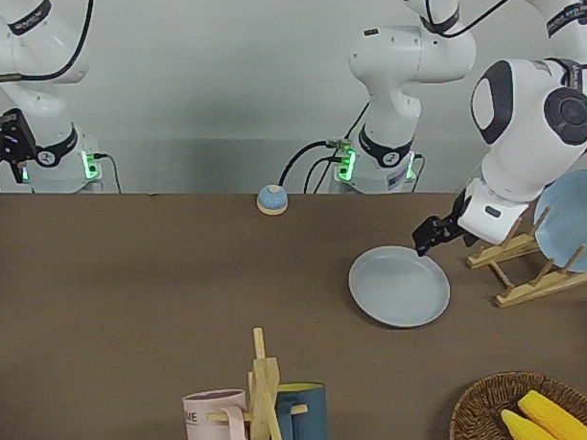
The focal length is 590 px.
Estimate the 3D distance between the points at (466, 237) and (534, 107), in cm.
33.1
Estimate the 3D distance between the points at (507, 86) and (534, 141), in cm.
9.1
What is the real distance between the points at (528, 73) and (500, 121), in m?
0.07
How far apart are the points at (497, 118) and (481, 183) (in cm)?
9.1
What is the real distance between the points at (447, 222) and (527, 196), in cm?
14.0
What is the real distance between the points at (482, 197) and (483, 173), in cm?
3.2
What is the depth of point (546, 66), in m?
0.76
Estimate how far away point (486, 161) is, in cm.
80.0
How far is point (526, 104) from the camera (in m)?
0.72
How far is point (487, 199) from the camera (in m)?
0.81
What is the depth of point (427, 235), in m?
0.92
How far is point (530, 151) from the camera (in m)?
0.72
